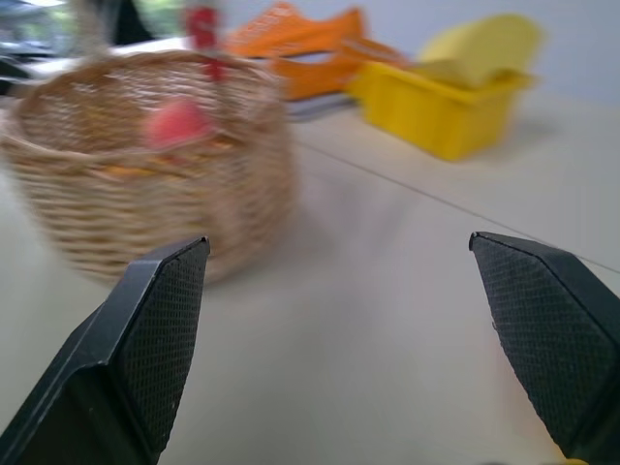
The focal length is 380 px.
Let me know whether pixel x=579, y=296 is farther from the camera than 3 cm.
Yes
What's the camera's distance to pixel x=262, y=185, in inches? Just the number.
8.9
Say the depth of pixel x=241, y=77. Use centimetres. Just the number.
29.5
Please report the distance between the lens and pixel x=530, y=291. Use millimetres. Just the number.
76
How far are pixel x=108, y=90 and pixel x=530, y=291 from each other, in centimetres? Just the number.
34.4
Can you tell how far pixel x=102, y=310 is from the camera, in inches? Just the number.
2.5
